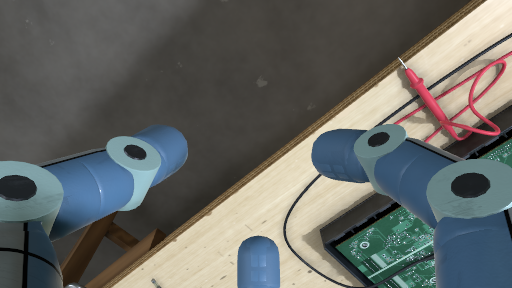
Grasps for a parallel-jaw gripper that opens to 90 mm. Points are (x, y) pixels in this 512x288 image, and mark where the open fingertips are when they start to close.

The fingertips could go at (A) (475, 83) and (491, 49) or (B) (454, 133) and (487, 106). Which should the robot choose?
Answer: B

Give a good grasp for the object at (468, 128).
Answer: [[456, 133], [489, 104]]

